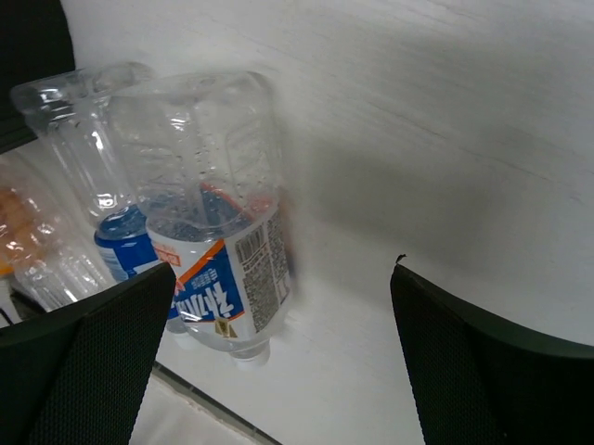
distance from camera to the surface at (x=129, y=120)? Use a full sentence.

In this image, the depth of the surface at (x=129, y=120) is roughly 0.163m.

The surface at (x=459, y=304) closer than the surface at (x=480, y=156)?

yes

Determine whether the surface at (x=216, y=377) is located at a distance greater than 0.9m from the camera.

no

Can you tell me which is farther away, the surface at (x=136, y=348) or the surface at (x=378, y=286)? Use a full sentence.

In terms of distance to the camera, between the surface at (x=136, y=348) and the surface at (x=378, y=286) the larger belongs to the surface at (x=378, y=286).

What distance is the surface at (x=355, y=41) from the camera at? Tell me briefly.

The surface at (x=355, y=41) appears at a camera distance of 0.157m.

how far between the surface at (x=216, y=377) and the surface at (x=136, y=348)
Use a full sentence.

Measured point to point, the surface at (x=216, y=377) and the surface at (x=136, y=348) are 0.307m apart.

